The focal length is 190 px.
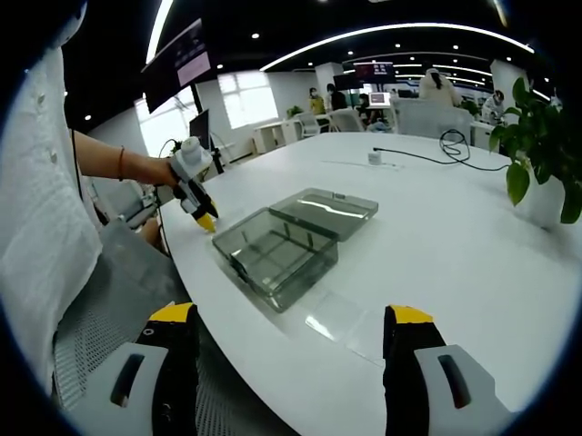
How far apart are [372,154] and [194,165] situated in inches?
19.17

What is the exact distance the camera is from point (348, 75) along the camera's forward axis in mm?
2838

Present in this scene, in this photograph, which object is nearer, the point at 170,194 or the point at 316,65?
the point at 170,194

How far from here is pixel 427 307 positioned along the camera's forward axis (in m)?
0.16

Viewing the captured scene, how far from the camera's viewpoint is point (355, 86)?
2.92m

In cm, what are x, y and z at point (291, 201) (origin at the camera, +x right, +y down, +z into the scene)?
(-0.1, -4.2, 38.3)

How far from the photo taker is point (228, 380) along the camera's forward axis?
147 millimetres

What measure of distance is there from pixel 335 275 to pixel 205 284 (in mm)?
202

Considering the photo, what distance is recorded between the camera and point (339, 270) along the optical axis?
0.25 meters

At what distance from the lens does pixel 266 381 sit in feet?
0.46

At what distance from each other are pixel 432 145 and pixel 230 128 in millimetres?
5200

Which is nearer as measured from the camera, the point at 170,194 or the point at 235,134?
the point at 170,194

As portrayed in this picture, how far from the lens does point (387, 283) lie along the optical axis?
20.8 centimetres

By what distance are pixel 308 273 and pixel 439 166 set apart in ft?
1.84

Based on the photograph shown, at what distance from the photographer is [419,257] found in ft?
0.73

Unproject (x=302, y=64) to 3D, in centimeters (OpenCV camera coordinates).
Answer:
(33.9, -511.8, 465.0)
